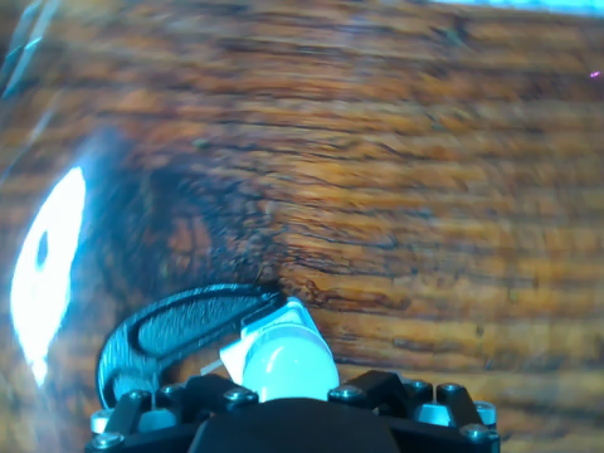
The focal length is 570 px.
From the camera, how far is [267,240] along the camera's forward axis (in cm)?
38.6

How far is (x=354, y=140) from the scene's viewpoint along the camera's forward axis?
1.265ft

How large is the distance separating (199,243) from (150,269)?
0.04 meters

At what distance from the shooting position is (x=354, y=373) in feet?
1.28

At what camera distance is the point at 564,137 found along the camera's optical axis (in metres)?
0.39

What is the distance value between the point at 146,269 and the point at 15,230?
0.09m

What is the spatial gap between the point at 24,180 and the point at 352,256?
0.22m

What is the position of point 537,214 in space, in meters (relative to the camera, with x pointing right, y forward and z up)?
(0.162, 0.392, 0.008)

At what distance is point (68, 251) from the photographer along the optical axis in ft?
1.25

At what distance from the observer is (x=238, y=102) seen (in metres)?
0.38

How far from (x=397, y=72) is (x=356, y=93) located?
3.1 centimetres

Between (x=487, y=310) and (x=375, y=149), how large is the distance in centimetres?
13.5

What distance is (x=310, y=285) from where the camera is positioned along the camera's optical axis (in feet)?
1.27

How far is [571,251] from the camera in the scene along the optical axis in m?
0.39

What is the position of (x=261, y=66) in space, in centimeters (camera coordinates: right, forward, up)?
(-2.8, 38.2, 10.8)

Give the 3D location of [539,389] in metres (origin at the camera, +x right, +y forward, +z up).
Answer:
(0.164, 0.396, -0.113)

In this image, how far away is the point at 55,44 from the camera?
36.8 centimetres

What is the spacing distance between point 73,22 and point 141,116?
72 mm
